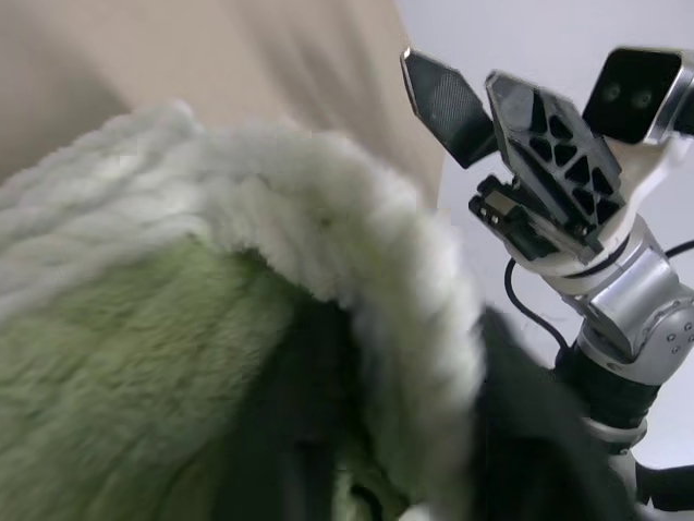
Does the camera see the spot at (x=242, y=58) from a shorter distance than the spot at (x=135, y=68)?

no

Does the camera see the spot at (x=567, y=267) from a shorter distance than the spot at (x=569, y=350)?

yes

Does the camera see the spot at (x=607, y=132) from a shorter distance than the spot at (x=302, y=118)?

yes

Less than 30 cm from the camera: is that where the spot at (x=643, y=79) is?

yes

